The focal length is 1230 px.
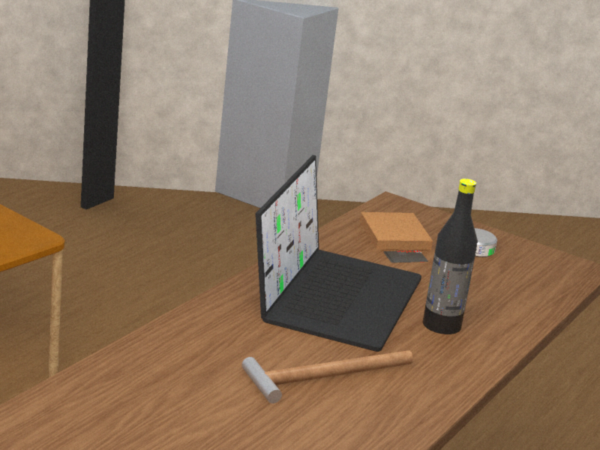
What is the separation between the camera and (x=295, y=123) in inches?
188.20

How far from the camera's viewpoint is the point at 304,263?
2.528m

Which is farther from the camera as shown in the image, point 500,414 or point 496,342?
point 500,414

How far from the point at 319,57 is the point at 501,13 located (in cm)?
74.7

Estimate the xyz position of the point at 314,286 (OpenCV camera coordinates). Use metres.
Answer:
(0.029, 0.123, 2.451)

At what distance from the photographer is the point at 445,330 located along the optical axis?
2.355 metres

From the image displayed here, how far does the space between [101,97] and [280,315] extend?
248.1 cm

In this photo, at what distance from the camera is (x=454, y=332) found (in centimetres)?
236.5

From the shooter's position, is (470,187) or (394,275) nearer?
(470,187)

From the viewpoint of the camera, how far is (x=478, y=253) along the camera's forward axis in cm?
269.1

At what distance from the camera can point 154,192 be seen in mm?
4989

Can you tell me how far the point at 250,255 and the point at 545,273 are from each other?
2023mm

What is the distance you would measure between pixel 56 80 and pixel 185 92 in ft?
1.649

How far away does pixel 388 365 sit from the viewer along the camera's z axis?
7.236 ft

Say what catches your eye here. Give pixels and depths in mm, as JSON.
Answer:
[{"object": "bottle", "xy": [452, 266], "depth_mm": 2301}, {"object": "hammer", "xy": [318, 370], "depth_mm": 2142}]

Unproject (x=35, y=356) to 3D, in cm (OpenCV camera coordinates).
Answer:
(-80.3, 40.0, 374.2)

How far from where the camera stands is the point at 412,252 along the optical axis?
2682 millimetres
